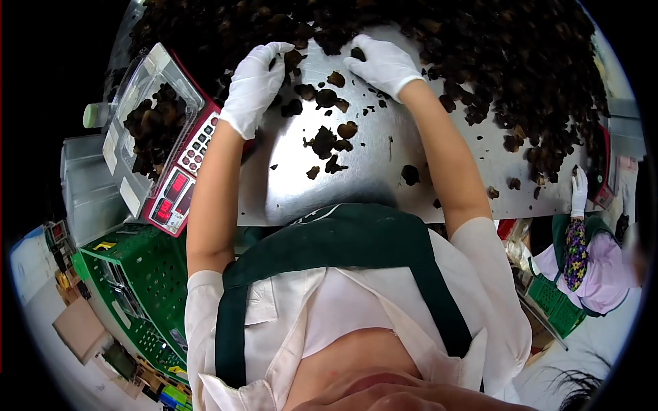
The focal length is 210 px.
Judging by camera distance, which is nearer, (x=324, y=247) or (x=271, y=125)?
(x=324, y=247)

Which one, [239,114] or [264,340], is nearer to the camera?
[264,340]

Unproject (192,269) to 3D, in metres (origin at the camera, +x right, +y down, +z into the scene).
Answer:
(-0.201, 0.089, 0.250)

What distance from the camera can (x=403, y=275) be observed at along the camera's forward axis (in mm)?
199

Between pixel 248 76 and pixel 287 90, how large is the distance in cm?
12.3

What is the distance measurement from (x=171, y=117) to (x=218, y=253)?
21.2cm

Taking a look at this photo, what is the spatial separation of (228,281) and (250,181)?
22.8cm

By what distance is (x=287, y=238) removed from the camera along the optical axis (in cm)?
24.7

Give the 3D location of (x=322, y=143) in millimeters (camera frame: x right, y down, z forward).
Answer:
(-14, -112, 352)

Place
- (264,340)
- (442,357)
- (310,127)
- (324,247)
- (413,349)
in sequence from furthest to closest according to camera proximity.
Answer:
1. (310,127)
2. (324,247)
3. (264,340)
4. (413,349)
5. (442,357)

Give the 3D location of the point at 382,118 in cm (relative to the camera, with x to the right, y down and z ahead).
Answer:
(9.0, -15.6, 33.6)

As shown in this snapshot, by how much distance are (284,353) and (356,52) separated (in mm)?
386

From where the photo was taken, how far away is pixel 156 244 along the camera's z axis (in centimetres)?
37.3

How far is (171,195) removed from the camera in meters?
0.323

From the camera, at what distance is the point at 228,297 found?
0.189 m

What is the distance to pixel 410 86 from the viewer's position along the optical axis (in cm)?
24.1

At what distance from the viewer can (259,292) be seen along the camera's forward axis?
0.199 meters

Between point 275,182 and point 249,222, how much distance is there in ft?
0.343

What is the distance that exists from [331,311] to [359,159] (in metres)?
0.262

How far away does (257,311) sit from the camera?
0.593 ft

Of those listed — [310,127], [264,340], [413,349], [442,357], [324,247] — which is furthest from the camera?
[310,127]

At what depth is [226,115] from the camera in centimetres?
22.5
